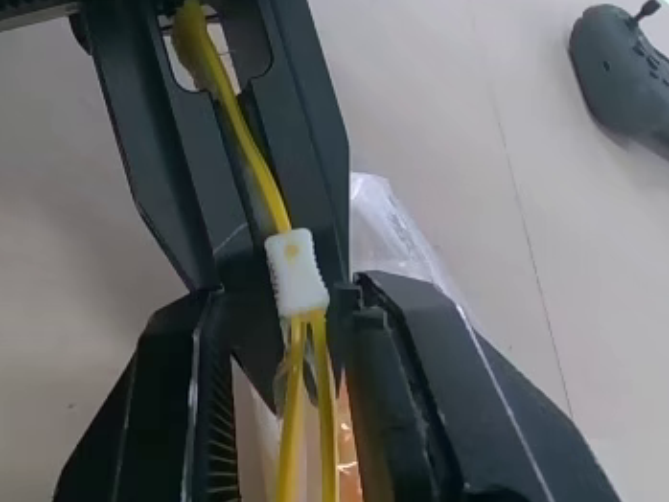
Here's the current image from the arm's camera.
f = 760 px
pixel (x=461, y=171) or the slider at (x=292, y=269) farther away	Pixel (x=461, y=171)
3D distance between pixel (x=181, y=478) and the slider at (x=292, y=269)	40mm
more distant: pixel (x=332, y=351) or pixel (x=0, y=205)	Pixel (x=0, y=205)
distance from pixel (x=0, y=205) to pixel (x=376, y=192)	117mm
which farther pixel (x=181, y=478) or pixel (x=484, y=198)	Pixel (x=484, y=198)
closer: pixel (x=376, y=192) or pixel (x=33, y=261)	Pixel (x=33, y=261)
